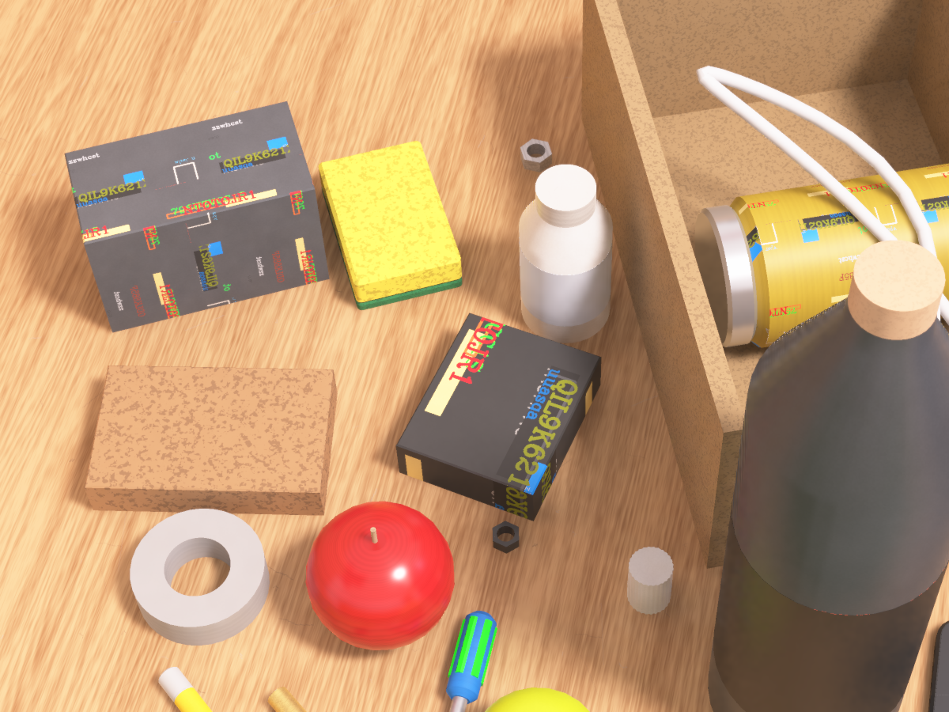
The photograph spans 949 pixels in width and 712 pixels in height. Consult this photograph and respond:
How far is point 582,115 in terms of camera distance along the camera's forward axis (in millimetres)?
1092

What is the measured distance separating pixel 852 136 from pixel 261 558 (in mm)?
357

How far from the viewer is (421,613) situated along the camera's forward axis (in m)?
0.868

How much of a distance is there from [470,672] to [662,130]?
35.9 centimetres

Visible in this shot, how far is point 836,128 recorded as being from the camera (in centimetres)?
94.9

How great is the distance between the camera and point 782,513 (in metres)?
0.699

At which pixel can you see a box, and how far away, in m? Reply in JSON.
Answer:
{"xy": [500, 416], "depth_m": 0.948}

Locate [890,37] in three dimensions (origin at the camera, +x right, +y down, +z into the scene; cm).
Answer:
(23.3, -17.9, 107.1)

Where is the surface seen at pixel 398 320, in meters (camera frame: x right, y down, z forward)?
(-0.041, -0.019, 1.018)

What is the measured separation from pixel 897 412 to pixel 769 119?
46.1 centimetres

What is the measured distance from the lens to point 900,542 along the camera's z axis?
0.691 metres

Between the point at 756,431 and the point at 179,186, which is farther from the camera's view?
the point at 179,186

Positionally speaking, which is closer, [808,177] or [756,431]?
[756,431]

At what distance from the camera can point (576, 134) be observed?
3.577 ft

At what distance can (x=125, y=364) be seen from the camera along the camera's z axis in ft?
3.307

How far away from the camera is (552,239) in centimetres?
94.6

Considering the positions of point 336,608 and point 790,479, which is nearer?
point 790,479

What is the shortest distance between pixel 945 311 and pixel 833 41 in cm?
21.1
